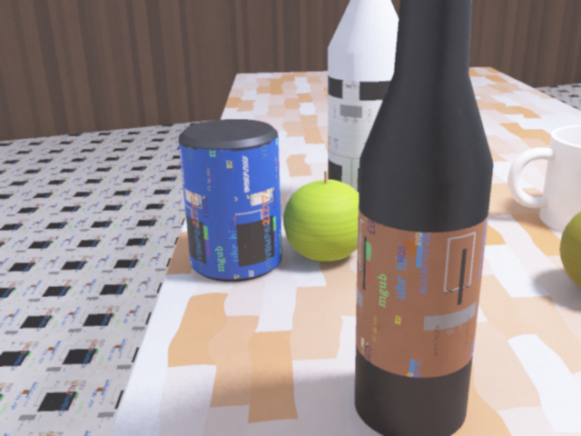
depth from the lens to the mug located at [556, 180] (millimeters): 528
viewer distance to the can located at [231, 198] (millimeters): 434
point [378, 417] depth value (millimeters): 309
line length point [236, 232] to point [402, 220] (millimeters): 202
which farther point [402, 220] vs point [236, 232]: point [236, 232]
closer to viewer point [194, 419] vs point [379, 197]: point [379, 197]
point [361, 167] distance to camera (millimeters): 275
